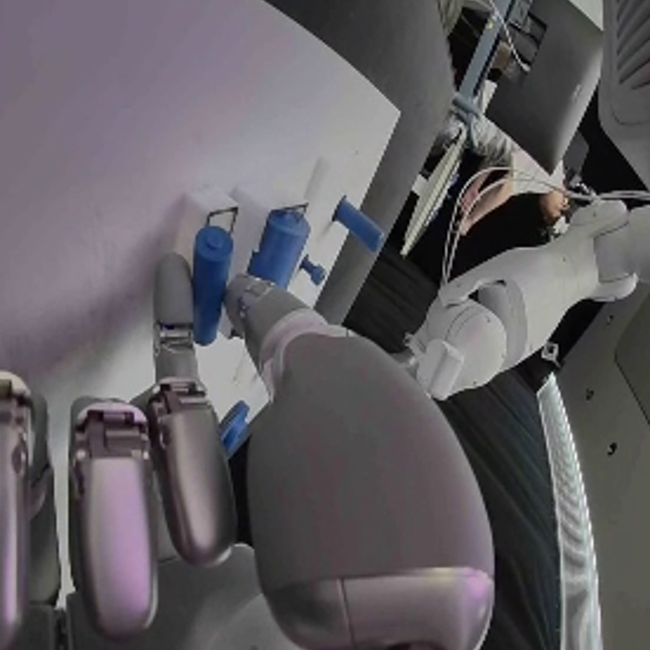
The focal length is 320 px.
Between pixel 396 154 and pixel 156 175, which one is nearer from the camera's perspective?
pixel 156 175

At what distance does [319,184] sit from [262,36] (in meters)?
0.116

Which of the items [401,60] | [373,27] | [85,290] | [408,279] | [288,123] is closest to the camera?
[85,290]

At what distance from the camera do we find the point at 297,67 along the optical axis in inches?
5.48

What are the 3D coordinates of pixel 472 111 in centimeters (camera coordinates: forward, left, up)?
(113.8, -60.9, 65.7)

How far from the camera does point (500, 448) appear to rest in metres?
1.793

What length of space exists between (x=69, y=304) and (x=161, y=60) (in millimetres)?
71

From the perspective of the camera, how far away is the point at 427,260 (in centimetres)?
254.6

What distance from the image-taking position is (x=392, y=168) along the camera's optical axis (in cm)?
42.4

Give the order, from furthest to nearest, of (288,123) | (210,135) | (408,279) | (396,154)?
(408,279) → (396,154) → (288,123) → (210,135)

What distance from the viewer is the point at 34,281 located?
0.066 metres

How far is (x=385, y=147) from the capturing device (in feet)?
1.100

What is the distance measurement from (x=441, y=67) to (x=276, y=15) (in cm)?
39.6

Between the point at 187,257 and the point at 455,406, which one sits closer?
the point at 187,257

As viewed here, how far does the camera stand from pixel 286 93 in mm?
141

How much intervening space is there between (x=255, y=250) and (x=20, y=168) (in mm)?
109

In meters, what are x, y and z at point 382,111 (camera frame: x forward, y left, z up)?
(0.277, -0.060, 0.155)

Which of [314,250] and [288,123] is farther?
[314,250]

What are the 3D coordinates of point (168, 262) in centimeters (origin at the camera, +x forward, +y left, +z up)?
(11.5, 6.1, 2.1)

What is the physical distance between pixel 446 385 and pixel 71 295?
37.8cm

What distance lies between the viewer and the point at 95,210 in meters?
0.078

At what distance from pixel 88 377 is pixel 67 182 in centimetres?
7.2

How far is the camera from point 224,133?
0.384 ft
